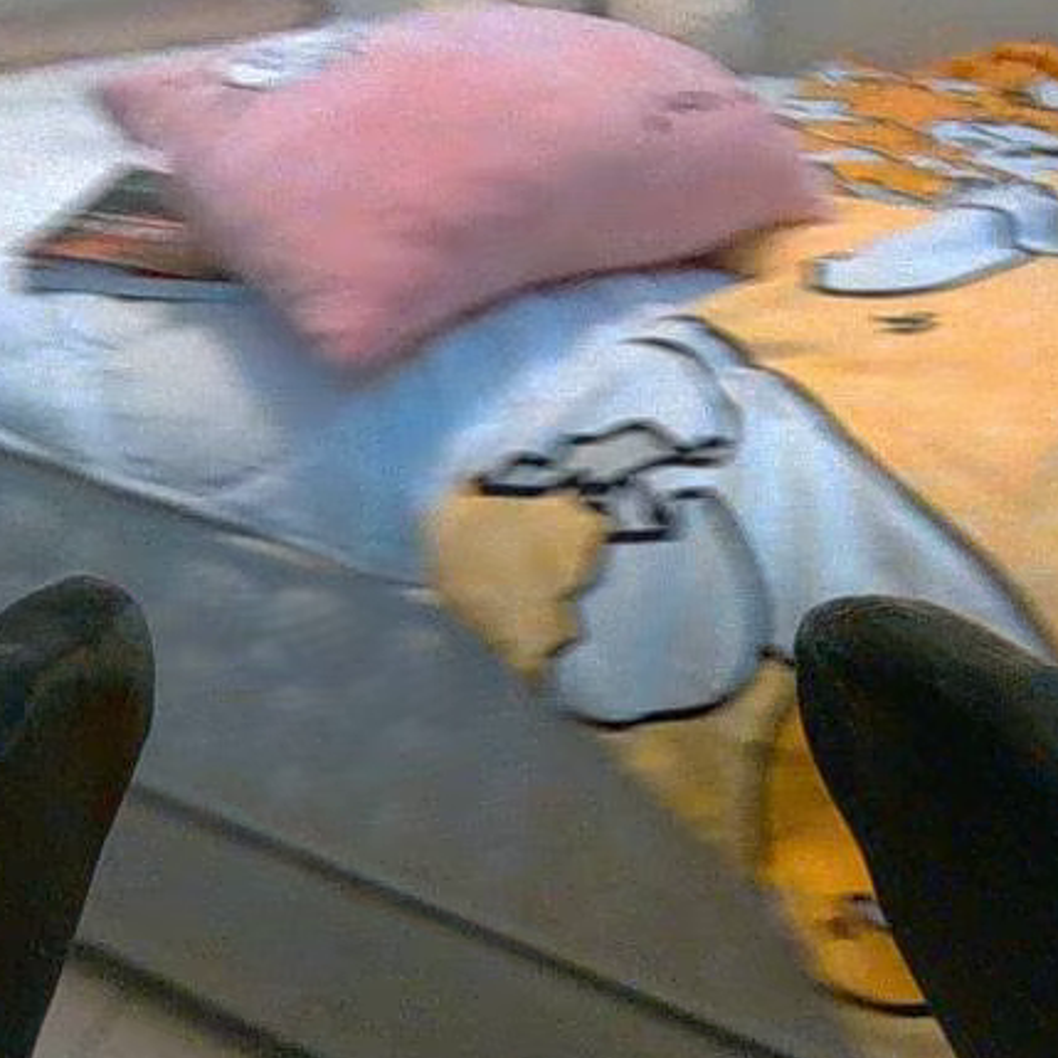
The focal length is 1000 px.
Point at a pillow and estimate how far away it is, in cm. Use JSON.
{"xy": [459, 164], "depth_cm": 47.6}
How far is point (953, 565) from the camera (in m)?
0.392
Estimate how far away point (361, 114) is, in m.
0.485
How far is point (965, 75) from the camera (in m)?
1.304
